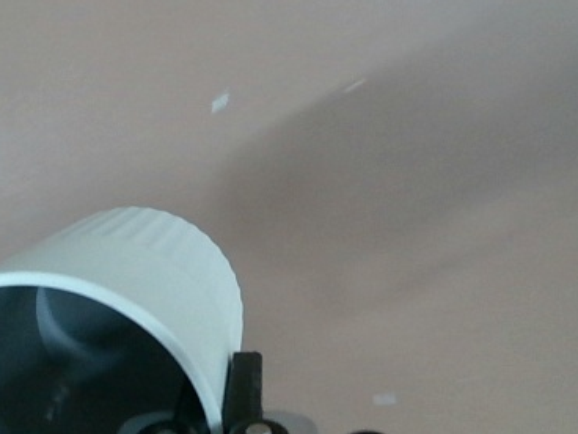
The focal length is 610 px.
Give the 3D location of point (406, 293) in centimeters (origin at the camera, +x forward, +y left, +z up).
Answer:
(32.5, -6.1, -3.9)

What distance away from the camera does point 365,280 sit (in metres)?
0.323

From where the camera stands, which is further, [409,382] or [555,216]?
[409,382]

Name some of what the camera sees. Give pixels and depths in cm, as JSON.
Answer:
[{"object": "cup", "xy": [60, 364], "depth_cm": 21.2}]

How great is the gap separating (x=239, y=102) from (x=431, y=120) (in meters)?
0.096

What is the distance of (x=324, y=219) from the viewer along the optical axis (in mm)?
315

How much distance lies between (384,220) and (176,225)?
11.1cm

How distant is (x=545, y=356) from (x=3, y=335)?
26.9 cm

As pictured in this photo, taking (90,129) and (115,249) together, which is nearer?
(115,249)

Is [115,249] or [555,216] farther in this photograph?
[555,216]

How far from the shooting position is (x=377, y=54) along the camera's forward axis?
0.293 meters

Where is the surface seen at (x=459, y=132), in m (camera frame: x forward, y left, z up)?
(0.303, -0.085, 0.042)

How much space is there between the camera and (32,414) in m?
0.191

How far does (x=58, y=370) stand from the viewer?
0.210 metres

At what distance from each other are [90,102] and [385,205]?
0.158m

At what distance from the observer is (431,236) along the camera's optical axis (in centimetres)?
31.7

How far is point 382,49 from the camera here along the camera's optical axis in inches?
11.52

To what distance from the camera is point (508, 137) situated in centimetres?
30.4
